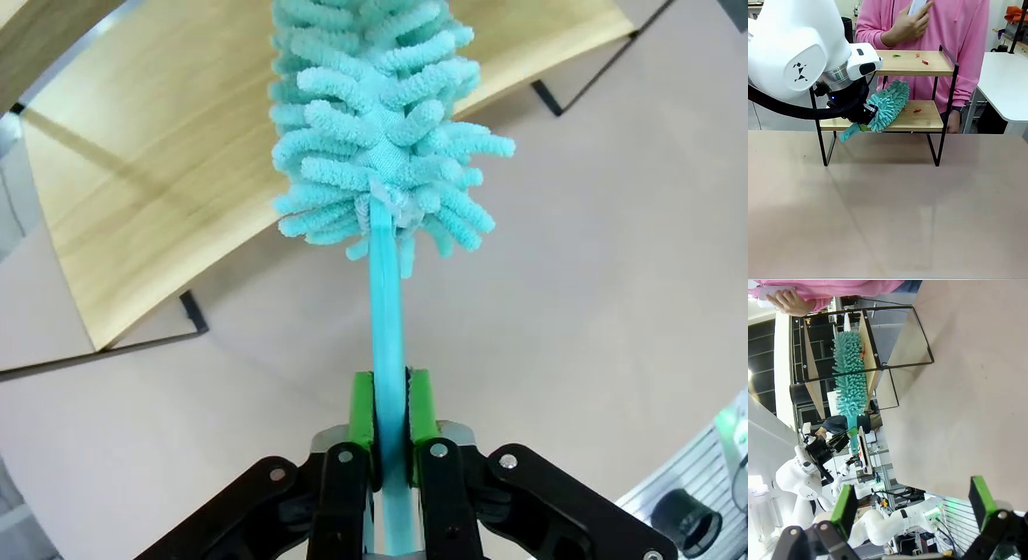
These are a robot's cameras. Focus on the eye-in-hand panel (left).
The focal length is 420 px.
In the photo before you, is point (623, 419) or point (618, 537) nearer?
point (618, 537)

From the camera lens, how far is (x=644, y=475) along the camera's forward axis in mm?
363

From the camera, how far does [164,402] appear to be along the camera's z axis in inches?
14.84

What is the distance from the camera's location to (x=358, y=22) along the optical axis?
0.116m

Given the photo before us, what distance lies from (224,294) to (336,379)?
0.130 metres

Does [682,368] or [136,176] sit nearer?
[136,176]

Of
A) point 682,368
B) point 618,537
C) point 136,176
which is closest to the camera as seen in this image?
point 618,537

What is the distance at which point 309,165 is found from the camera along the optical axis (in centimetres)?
11.6

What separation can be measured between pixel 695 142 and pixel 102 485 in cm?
78.4

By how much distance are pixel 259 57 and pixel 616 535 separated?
0.264 meters

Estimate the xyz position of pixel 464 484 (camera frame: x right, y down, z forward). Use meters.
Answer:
(0.020, 0.045, 0.087)

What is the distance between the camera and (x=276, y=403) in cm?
37.4

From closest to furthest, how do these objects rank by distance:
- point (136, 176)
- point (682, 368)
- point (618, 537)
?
point (618, 537) < point (136, 176) < point (682, 368)

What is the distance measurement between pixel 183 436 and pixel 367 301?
0.757 ft

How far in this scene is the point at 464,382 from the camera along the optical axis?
1.214ft

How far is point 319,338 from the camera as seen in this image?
0.374 meters

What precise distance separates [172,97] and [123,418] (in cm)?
33.3

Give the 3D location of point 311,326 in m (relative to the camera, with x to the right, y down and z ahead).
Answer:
(-0.057, 0.036, 0.375)

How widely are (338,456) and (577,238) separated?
1.134 ft

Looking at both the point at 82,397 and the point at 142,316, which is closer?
the point at 142,316

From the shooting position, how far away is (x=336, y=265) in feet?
1.230

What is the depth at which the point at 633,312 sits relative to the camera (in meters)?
0.367

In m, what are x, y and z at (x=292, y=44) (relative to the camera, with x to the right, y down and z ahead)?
(-0.026, -0.076, 0.117)
